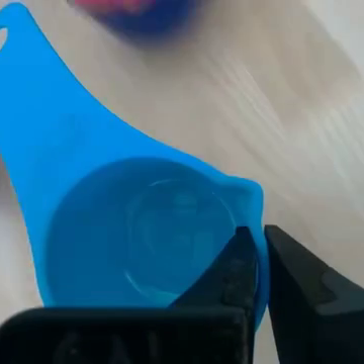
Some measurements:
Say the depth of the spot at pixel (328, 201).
About 16.5 cm from the camera.
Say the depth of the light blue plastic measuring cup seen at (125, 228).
About 13.3 cm from the camera.
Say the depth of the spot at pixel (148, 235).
About 13.1 cm from the camera.
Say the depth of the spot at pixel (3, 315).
About 26.1 cm from the camera.
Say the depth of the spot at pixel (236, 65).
About 20.2 cm from the camera.
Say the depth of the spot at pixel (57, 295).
About 11.4 cm from the camera.
